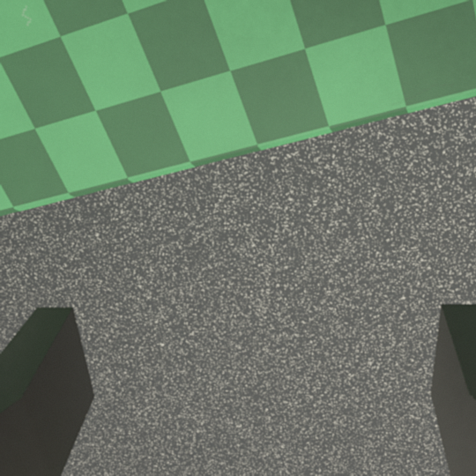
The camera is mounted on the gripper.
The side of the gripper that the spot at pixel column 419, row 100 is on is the right.
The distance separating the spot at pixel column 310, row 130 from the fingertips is 0.10 m.
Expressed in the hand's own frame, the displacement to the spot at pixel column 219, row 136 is 0.02 m left, 0.00 m up and 0.11 m forward.
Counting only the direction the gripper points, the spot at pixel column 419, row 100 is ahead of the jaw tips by 0.10 m.
